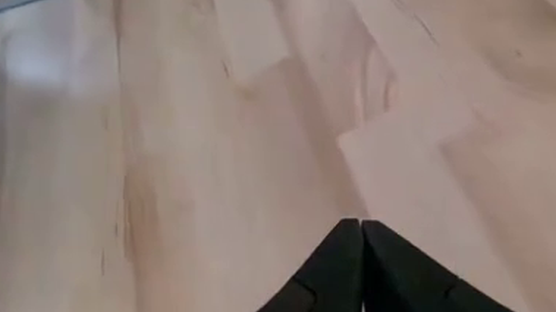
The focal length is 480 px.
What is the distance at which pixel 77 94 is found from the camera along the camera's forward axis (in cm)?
40.5

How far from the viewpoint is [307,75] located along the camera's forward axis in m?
0.303

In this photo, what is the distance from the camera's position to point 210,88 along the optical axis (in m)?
0.336

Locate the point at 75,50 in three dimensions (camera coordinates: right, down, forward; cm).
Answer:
(-18.0, -9.4, 44.3)

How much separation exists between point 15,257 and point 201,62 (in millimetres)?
185

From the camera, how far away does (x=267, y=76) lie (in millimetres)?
318

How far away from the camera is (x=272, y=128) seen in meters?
0.293

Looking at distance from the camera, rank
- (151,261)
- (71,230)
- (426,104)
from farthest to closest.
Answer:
(71,230), (151,261), (426,104)

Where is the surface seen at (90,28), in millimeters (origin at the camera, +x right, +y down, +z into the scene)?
(-171, -117, 453)

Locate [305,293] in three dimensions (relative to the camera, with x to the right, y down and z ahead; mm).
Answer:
(4, 20, 69)

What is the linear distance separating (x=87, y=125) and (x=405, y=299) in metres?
0.353

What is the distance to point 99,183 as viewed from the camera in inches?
13.21

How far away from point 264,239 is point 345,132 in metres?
0.074

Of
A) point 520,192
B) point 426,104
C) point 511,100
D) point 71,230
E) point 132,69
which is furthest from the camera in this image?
point 132,69

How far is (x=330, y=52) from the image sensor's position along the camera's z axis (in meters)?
0.305

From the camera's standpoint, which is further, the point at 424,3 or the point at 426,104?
the point at 424,3

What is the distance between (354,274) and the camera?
0.247ft

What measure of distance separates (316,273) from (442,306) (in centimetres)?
2.1

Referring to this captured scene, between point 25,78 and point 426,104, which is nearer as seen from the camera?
point 426,104

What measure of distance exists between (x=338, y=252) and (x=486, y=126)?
0.177 m

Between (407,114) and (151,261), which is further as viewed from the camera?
(151,261)

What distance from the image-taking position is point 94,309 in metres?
0.281
